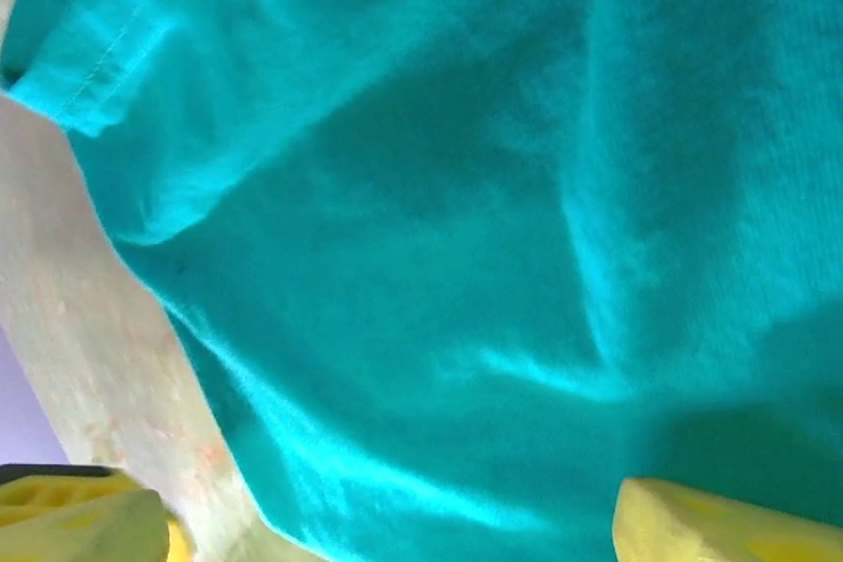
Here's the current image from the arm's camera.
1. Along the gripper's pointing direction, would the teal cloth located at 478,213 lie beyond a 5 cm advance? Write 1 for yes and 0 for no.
0
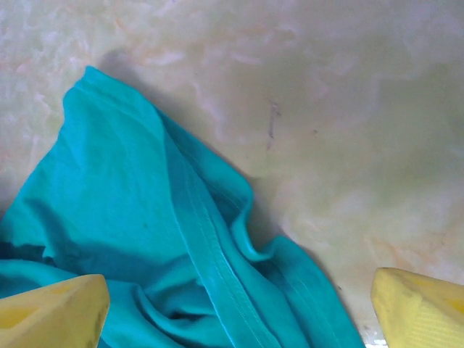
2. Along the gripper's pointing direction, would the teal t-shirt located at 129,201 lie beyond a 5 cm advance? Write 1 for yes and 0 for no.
1
